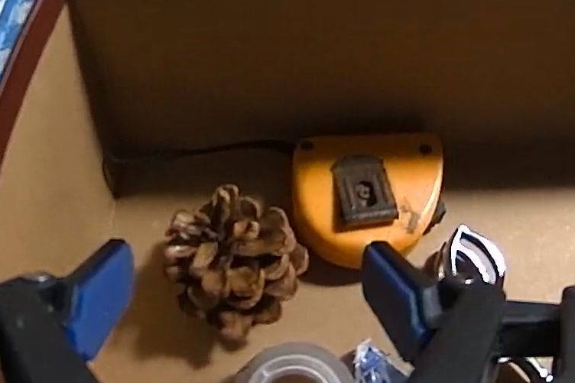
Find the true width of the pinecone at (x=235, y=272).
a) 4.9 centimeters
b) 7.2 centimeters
a)
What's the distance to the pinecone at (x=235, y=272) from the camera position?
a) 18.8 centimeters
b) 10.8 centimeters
a)
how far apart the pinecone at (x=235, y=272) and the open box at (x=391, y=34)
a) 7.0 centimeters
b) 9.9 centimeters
b)
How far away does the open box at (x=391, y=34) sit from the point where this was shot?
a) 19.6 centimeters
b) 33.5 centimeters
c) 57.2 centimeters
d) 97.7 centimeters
a)
